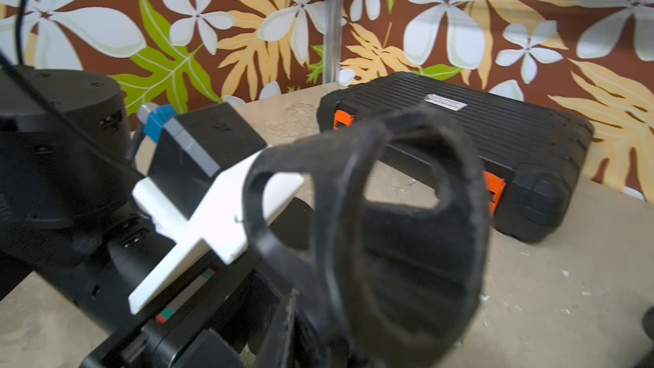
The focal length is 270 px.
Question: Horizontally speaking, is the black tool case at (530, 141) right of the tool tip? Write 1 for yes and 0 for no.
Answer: 1

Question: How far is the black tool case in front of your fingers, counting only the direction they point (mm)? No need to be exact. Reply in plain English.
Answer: The approach depth from the fingertips to the black tool case is about 266 millimetres.

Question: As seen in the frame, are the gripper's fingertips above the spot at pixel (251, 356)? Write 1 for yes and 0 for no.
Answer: 1.

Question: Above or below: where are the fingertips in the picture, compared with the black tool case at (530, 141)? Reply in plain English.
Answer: In the picture, the fingertips are below the black tool case at (530, 141).

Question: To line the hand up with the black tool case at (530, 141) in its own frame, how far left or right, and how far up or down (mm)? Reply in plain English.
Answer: The alignment correction needed for the black tool case at (530, 141) in the gripper's frame is 266 millimetres right and 56 millimetres down.

